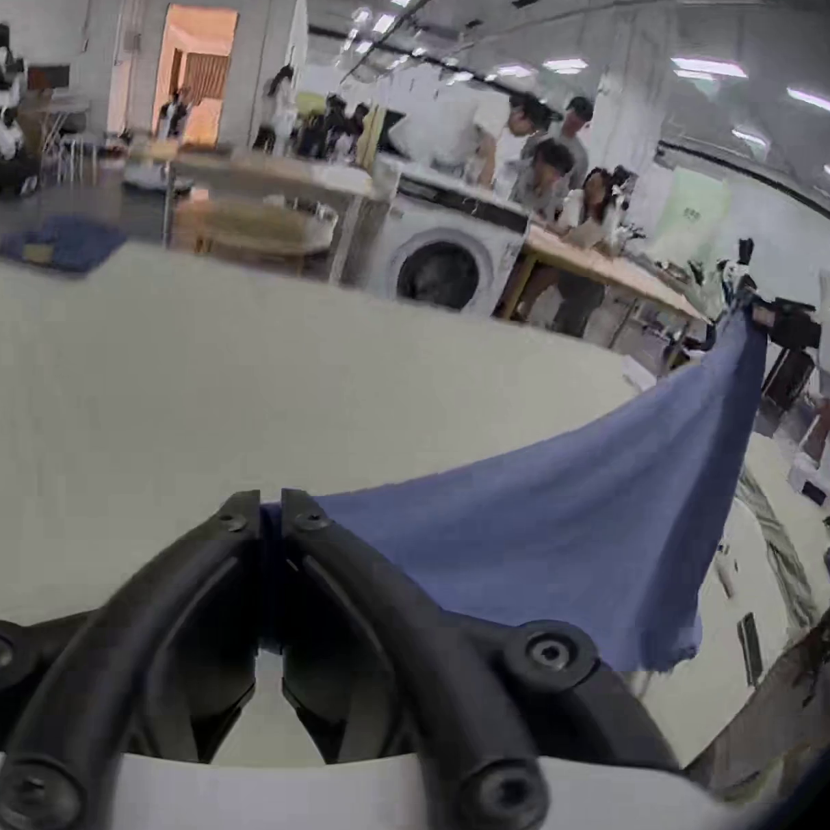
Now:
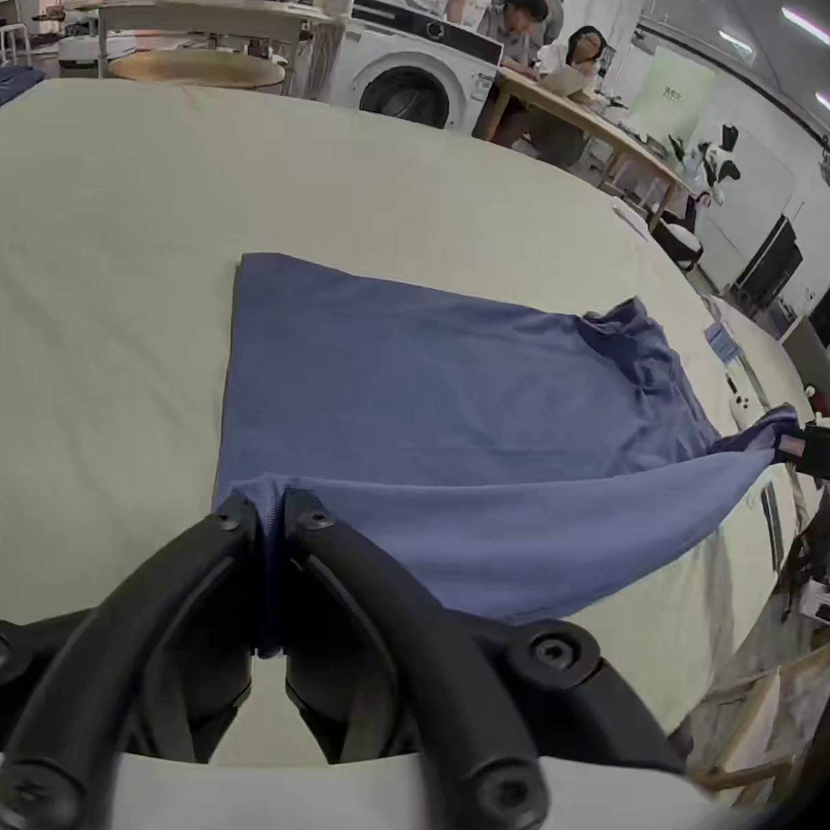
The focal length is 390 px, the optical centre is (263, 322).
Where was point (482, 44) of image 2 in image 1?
[511, 215]
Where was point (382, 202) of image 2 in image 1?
[410, 416]
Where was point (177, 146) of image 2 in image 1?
[249, 353]
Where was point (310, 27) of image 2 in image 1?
[358, 198]
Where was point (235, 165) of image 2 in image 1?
[296, 380]
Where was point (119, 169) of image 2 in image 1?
[204, 376]
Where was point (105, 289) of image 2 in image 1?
[203, 497]
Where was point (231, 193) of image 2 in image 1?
[294, 412]
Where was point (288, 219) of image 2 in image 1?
[336, 440]
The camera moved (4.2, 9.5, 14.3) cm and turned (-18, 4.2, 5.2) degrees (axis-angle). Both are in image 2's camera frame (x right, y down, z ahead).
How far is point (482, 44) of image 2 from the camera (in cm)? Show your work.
Match in image 1: (511, 215)
Lens distortion: too large to triangulate
Depth ≈ 97.9 cm
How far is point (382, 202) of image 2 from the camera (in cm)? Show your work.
Match in image 1: (410, 416)
Lens distortion: too large to triangulate
Depth ≈ 47.0 cm
